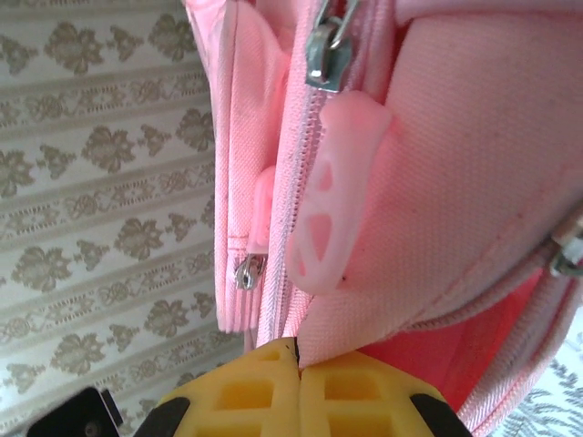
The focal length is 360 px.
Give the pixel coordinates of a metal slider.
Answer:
(323,41)

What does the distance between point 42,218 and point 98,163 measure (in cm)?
10.8

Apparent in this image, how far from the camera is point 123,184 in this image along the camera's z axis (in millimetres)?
532

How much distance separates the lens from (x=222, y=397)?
0.067 m

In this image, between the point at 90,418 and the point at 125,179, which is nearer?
the point at 90,418

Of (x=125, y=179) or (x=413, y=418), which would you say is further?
(x=125, y=179)

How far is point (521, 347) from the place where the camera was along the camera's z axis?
9.1 cm

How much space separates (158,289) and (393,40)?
569mm

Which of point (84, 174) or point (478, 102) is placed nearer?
point (478, 102)

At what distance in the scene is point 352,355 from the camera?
7.7 cm

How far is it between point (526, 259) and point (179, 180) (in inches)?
21.51

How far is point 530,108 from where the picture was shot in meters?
0.071

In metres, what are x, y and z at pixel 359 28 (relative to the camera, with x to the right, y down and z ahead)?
(0.015, -0.044, 0.081)

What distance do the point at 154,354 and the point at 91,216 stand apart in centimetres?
24.5

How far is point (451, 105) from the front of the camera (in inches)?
2.91

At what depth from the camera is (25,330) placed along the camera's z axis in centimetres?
49.8

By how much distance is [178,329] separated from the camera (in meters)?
0.593

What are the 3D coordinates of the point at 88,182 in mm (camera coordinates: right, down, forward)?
(-298, -52, 513)
